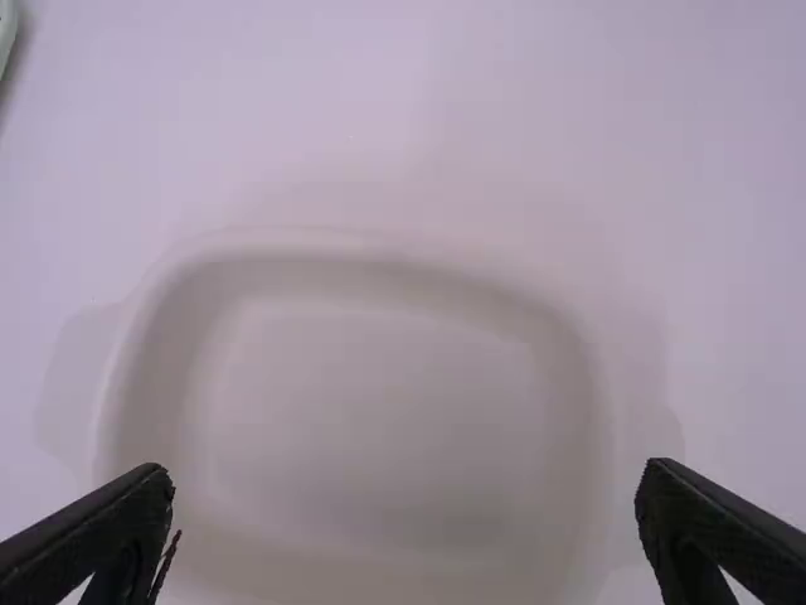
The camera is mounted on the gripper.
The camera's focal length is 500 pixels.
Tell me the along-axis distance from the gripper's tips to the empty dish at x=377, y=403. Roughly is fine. For the fingertips to be even with the empty dish at x=377, y=403, the arm must advance 4 in.
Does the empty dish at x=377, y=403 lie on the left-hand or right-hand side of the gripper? The empty dish at x=377, y=403 lies to the gripper's left.
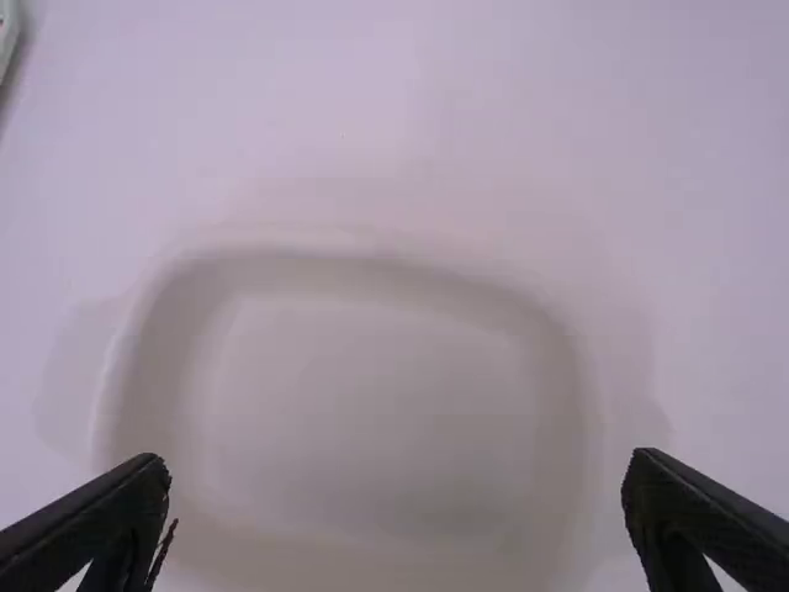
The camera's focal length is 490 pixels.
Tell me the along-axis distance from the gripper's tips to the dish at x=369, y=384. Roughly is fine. For the fingertips to be even with the dish at x=369, y=384, the arm must advance 4 in.
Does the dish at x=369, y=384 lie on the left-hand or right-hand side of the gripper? The dish at x=369, y=384 lies to the gripper's left.
